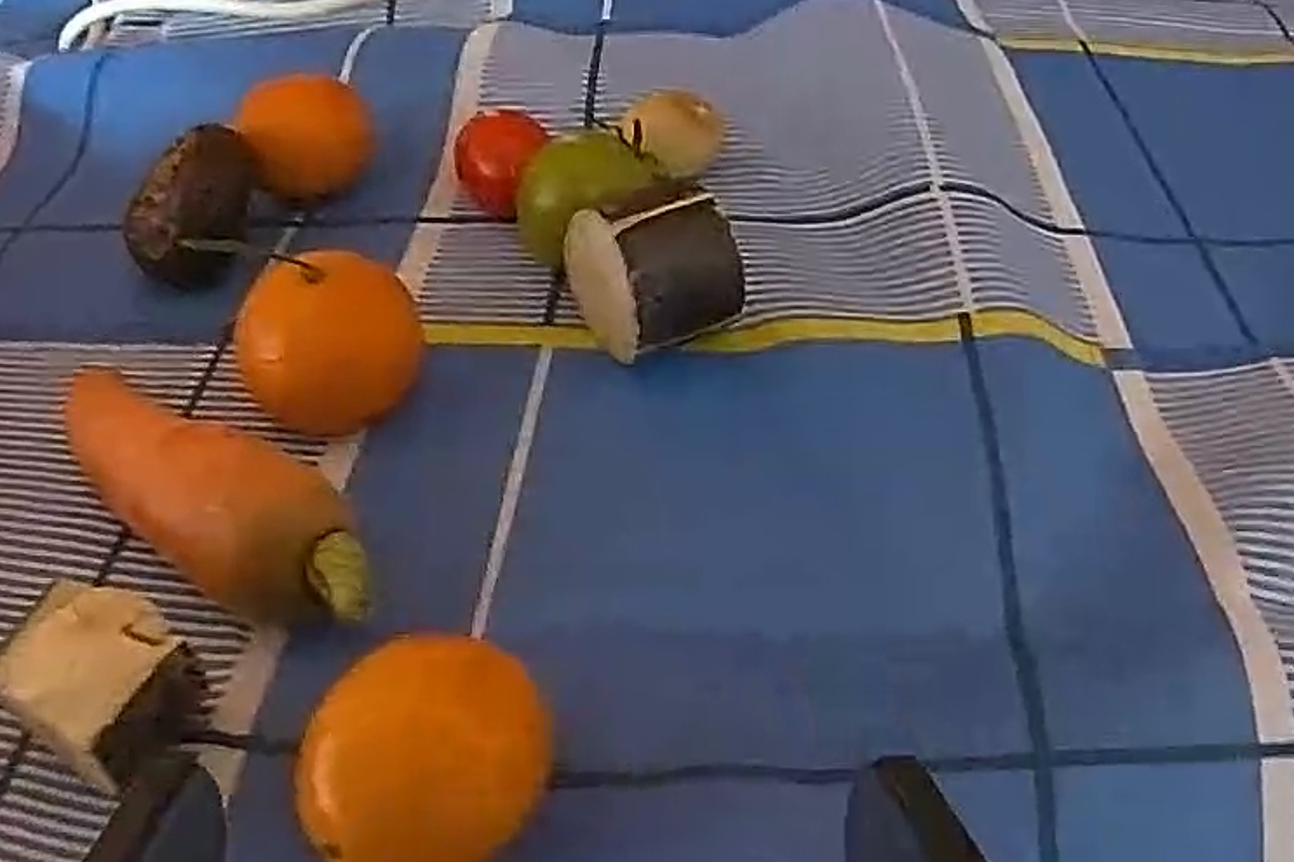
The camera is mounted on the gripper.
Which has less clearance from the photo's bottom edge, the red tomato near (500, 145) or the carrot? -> the carrot
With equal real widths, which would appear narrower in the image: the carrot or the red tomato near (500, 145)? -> the red tomato
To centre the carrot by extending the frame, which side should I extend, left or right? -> left
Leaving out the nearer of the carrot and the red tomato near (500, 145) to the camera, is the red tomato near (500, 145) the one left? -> yes
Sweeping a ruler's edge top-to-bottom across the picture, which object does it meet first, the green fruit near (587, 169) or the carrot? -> the green fruit
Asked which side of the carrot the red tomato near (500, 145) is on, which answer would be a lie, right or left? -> left
